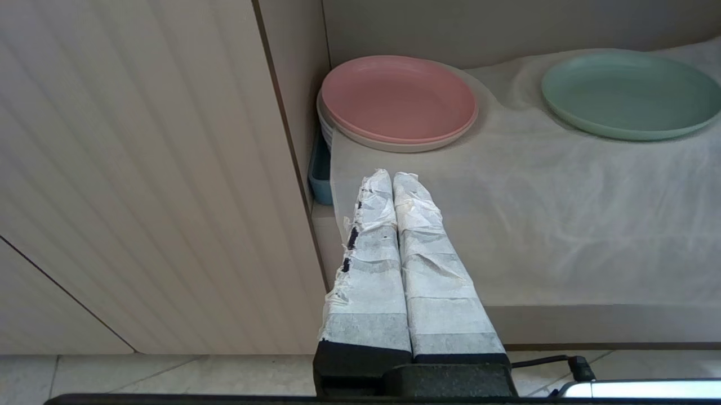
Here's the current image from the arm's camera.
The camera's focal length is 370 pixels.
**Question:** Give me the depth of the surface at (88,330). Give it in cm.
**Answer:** It's roughly 61.3 cm from the lens.

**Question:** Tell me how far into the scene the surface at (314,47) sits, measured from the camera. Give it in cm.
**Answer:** Estimated at 49.7 cm.

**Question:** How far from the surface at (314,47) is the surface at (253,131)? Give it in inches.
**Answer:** 9.1 in

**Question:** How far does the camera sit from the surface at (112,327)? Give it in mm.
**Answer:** I'd estimate 599 mm.

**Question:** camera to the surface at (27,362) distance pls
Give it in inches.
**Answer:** Around 29.2 in.

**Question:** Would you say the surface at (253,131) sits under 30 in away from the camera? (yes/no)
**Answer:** Yes

